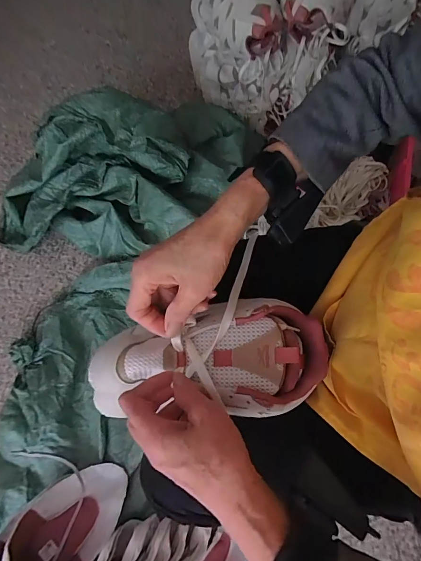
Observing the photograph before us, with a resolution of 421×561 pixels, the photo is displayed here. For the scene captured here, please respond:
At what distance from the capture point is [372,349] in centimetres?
29.3

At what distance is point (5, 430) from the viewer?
76.5cm

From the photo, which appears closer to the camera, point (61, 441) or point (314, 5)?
point (314, 5)

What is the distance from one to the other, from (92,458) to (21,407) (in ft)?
0.62

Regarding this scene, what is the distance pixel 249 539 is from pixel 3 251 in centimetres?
94.3

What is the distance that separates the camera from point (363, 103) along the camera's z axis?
0.961 feet

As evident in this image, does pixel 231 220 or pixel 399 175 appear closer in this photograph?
pixel 231 220

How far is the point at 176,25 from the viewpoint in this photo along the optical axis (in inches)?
36.41

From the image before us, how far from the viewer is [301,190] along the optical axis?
31.7 cm

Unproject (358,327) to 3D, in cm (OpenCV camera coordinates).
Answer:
(15.4, 4.6, 31.0)

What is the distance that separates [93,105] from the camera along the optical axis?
2.310ft

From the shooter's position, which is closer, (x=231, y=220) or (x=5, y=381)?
(x=231, y=220)

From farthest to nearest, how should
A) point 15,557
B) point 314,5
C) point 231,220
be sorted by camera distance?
1. point 15,557
2. point 314,5
3. point 231,220

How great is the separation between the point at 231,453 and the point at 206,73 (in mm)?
859

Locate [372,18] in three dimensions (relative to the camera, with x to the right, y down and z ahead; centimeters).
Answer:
(32.1, -50.9, 56.7)

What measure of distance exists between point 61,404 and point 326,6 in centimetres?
95.9

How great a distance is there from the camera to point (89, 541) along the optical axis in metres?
0.67

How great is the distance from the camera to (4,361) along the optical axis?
86.3 cm

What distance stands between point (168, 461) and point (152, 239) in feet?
2.10

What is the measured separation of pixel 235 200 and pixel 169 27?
0.93m

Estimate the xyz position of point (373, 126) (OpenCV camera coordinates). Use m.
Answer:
(0.166, -0.155, 0.296)

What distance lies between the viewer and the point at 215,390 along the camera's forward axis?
310 millimetres

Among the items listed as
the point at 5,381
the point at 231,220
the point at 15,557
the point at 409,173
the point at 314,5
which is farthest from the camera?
the point at 5,381
